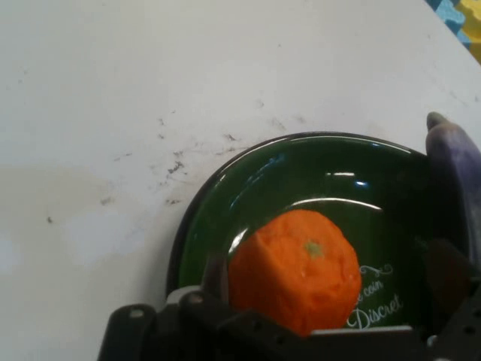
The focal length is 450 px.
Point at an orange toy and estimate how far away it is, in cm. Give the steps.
Location: (297, 271)
Edge pixels: (240, 245), (359, 294)
Apparent span = sqrt((359 - 240)^2 + (294 - 245)^2) = 129 px
Actual span: about 6.0 cm
Depth = focal length * actual span / apparent span = 450 * 6.0 / 129 = 20.9 cm
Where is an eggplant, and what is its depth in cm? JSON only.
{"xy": [451, 177], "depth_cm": 26.5}
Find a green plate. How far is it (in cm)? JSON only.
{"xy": [225, 218], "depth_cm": 25.1}
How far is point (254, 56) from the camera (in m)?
0.382
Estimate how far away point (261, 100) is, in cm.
34.8
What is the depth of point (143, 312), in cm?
12.0
